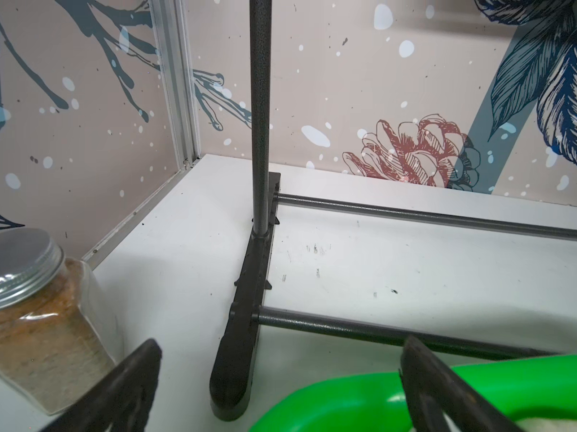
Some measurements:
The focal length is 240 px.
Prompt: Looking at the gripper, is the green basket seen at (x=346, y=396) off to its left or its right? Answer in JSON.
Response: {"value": "right"}

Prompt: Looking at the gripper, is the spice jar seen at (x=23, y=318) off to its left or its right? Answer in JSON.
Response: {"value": "left"}

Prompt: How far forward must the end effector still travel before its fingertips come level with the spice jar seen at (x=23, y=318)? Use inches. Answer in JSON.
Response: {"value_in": 1.0}

